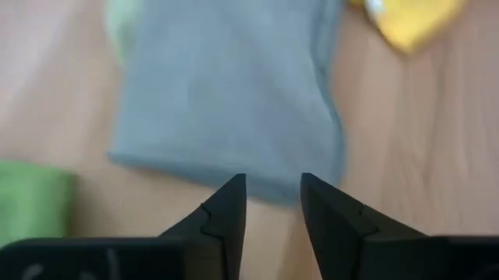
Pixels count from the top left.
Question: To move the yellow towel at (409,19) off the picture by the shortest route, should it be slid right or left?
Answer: right

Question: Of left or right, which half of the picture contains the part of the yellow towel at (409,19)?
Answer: right

